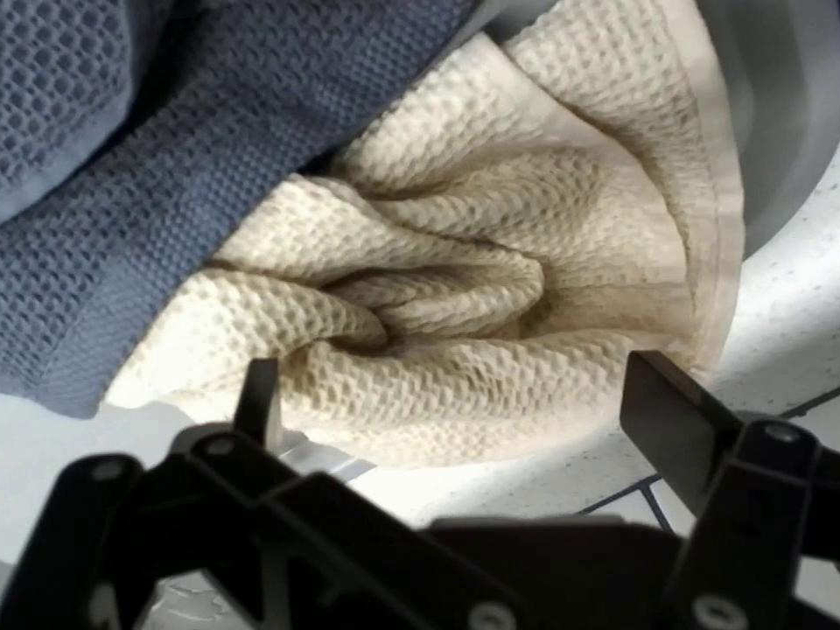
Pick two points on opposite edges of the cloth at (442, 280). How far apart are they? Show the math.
Physical span ≈ 16.7 cm
Edge pixels: (188, 412), (732, 131)
Apparent span = √((732 - 188)² + (412 - 131)²) = 612 px
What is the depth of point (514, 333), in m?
0.213
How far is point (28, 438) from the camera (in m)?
0.263
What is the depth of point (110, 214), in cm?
17.0
